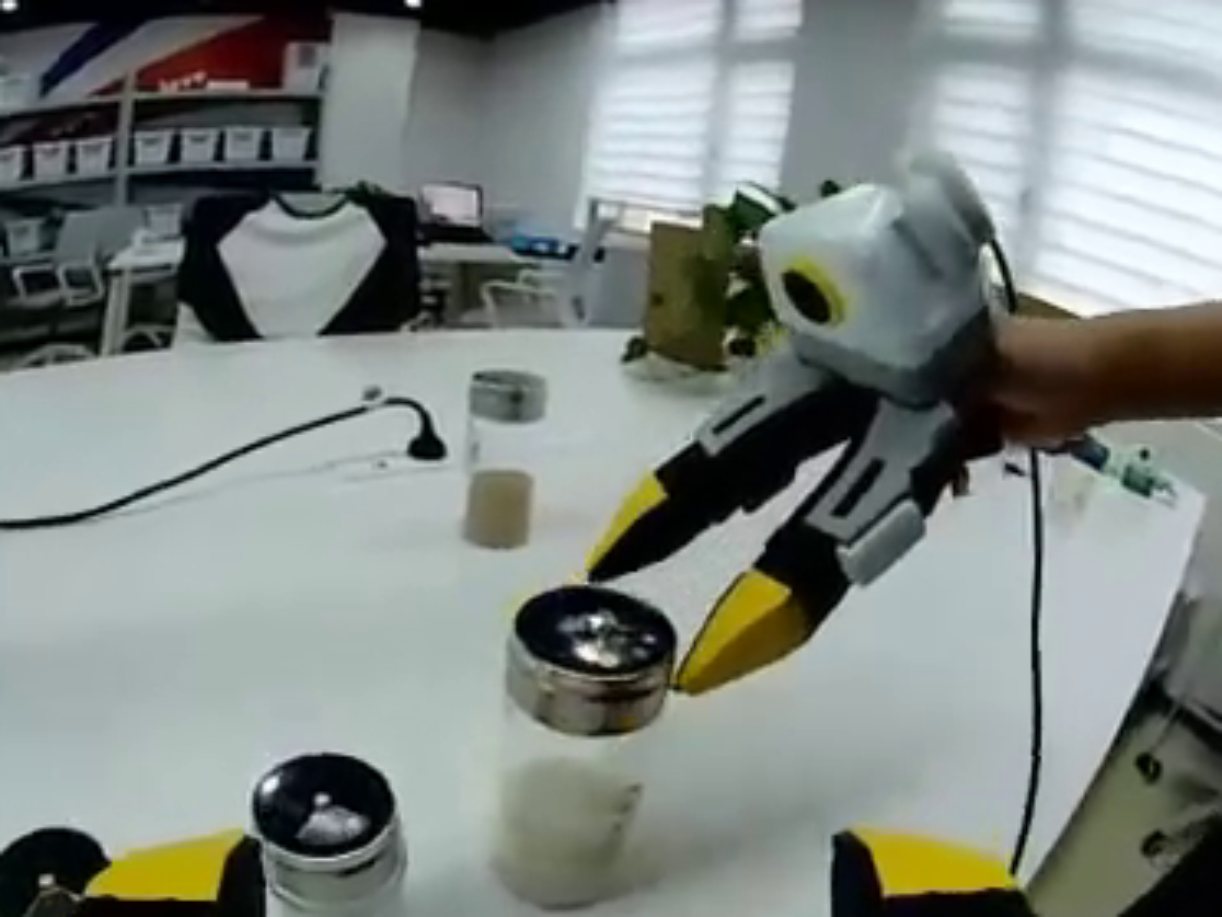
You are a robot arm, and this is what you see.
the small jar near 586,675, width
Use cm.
4.5 centimetres
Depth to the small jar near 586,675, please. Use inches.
7.8 inches
